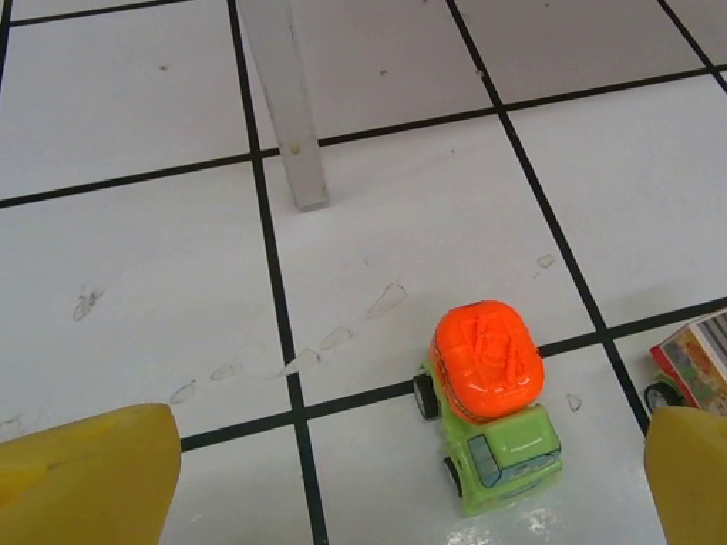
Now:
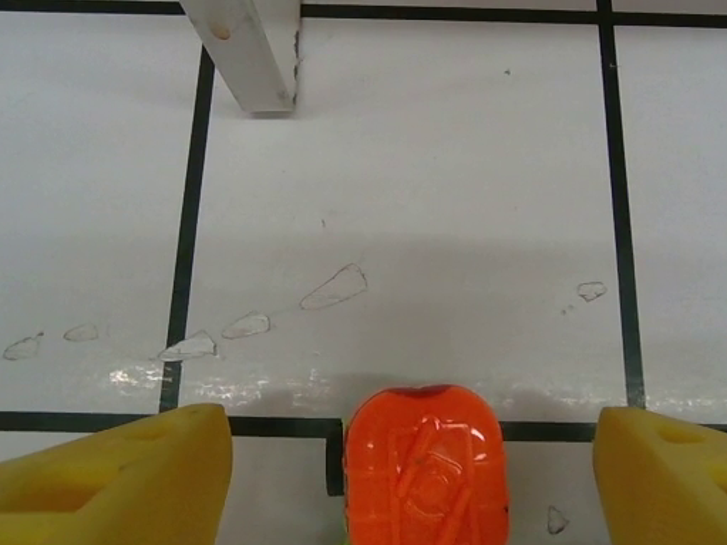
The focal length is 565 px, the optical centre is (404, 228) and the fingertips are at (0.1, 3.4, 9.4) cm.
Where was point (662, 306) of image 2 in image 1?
[590, 258]
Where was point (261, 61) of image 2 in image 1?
[314, 166]
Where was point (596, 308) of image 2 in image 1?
[552, 270]
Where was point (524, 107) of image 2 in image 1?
[469, 168]
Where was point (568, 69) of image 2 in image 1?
[488, 141]
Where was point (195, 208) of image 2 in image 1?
[278, 273]
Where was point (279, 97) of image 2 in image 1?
[322, 190]
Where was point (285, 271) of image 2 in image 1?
[350, 298]
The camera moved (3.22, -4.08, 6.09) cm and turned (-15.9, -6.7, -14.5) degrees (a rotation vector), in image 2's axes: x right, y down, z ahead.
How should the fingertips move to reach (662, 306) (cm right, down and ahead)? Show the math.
Same point in image 1: (590, 258)
Lens distortion: small
Without the rotation = (590, 258) rotated by (15.9, 6.7, 14.5) degrees = (675, 156)
Parallax in y = 156 - 306 = -150 px
Pixels from centre = 156 - 228 = -72 px
Depth = (focal length × move down - pixels from centre × move ahead) / parallax = (565 × (-4.08) - (-72) × 6.09) / (-150) = (-2305.2 - (-438.48)) / (-150) = -1866.72 / (-150) = 12.4 cm
Right of the camera = (x - centre x) × depth / focal length = (662 - 404) × 12.4 / 565 = 5.7 cm
Down from the camera = (y - centre y) × depth / focal length = (306 - 228) × 12.4 / 565 = 1.7 cm
From the fingertips = (right, down, depth) - fingertips = (5.7, 1.7, 12.4) - (0.1, 3.4, 9.4) = (5.6, -1.7, 3.0) cm
Between the fingers? no
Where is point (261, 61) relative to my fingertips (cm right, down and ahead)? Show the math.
Same point in image 1: (314, 166)
Lens distortion: small
Without the rotation = (314, 166) rotated by (15.9, 6.7, 14.5) degrees = (417, -13)
Parallax in x = 417 - 261 = 156 px
Pixels from centre = 417 - 404 = 13 px
Depth = (focal length × move right - pixels from centre × move ahead) / parallax = (565 × 3.22 - 13 × 6.09) / 156 = (1819.3 - 79.17) / 156 = 1740.13 / 156 = 11.2 cm
Right of the camera = (x - centre x) × depth / focal length = (261 - 404) × 11.2 / 565 = -2.8 cm
Down from the camera = (y - centre y) × depth / focal length = (61 - 228) × 11.2 / 565 = -3.3 cm
From the fingertips = (right, down, depth) - fingertips = (-2.8, -3.3, 11.2) - (0.1, 3.4, 9.4) = (-2.9, -6.7, 1.8) cm
Between the fingers? no
